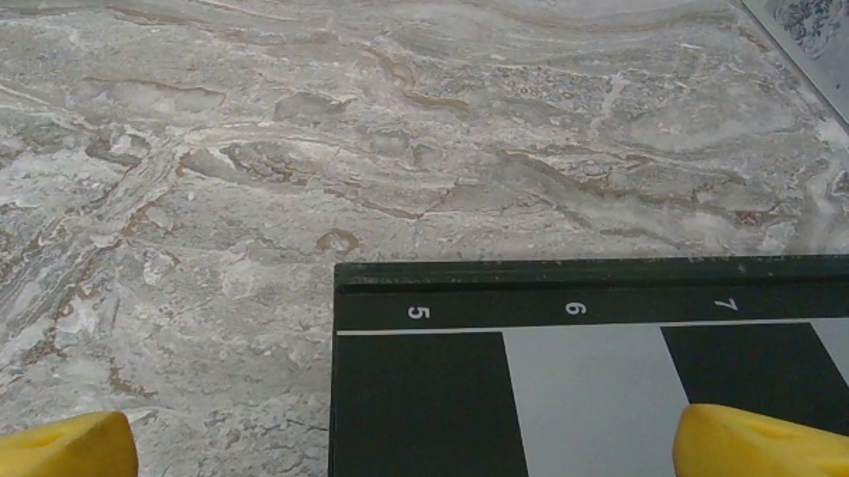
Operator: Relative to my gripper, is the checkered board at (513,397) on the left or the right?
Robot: right
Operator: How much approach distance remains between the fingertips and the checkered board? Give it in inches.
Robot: 1.0 inches
